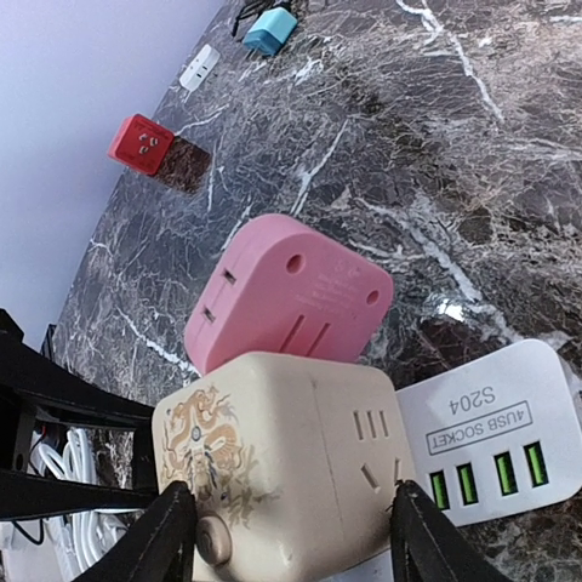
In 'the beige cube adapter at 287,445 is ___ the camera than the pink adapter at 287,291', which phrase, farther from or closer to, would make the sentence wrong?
Farther from
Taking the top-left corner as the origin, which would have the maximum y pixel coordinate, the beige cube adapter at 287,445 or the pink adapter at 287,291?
The beige cube adapter
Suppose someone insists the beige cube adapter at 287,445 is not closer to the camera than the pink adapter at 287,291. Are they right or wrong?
Wrong
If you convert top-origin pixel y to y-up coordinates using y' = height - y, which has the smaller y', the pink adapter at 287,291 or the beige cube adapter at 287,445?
The beige cube adapter
